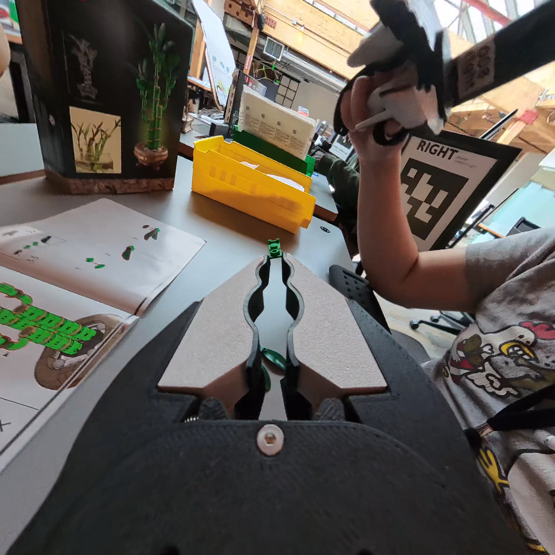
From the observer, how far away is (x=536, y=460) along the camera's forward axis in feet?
0.699

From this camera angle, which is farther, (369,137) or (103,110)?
(103,110)

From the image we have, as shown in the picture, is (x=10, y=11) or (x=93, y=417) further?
(x=10, y=11)

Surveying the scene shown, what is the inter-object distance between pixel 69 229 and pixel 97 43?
0.756ft

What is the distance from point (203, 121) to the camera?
119.9cm

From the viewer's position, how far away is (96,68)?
29.8 cm

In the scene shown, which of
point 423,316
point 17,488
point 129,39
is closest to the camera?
point 17,488

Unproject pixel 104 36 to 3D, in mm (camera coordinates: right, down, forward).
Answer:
(-214, -298, 288)

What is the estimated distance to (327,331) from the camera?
8.1 centimetres

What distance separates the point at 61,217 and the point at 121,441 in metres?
0.378

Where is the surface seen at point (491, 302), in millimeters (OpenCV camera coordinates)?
(296, 34, 323)

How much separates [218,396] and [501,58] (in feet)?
1.153

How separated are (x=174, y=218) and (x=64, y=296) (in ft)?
0.770

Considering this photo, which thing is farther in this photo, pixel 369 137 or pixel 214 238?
pixel 214 238

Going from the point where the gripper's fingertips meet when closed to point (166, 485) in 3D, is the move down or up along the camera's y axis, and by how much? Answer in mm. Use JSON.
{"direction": "down", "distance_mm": 54}

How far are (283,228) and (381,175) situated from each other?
0.954 ft

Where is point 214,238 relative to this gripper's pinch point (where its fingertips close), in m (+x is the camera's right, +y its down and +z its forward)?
(-0.113, -0.055, 0.265)

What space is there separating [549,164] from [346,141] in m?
6.385

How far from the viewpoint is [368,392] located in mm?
63

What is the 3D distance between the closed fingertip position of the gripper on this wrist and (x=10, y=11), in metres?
2.440

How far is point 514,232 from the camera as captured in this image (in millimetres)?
1405

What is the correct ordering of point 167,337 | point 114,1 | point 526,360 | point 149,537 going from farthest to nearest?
point 114,1, point 526,360, point 167,337, point 149,537

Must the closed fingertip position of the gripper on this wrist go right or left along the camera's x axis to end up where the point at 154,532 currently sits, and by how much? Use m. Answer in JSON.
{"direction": "left", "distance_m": 0.020}

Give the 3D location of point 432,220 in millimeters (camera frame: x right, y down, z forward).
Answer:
(374, -136, 561)

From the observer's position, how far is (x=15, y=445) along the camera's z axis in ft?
0.468

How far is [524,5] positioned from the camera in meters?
4.425

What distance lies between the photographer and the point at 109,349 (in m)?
0.204
